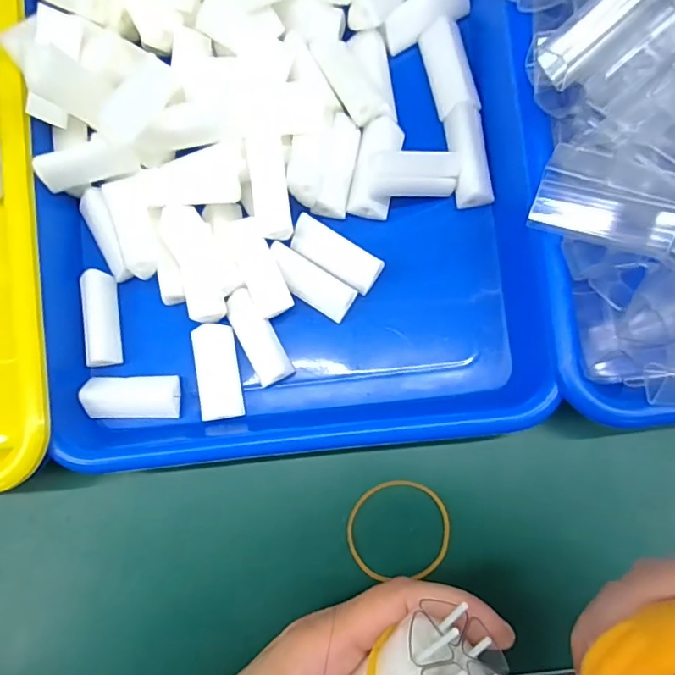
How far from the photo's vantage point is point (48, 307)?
0.832 ft

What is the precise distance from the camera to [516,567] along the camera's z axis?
232 millimetres

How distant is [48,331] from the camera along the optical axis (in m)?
0.248

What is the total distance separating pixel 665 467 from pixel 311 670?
0.639 feet

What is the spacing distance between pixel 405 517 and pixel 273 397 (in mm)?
89

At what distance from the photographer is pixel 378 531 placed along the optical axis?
24.4cm

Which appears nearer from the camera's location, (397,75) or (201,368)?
(201,368)

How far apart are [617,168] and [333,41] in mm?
152

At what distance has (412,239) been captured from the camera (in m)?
0.271

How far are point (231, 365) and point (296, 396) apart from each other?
0.118ft

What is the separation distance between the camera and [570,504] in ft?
0.794

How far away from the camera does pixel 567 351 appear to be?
0.227 metres

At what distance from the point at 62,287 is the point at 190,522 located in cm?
13.7

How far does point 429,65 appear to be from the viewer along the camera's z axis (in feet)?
0.944

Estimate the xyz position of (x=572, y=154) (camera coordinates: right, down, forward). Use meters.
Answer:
(0.103, -0.078, 0.246)

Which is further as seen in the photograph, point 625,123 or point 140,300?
point 140,300

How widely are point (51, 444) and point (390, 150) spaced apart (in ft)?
0.708

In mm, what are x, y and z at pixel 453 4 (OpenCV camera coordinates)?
(57, -163, 290)

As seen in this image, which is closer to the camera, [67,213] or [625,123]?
[625,123]

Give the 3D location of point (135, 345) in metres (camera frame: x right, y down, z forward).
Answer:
(-0.105, 0.006, 0.264)

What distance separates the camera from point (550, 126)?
0.249 metres
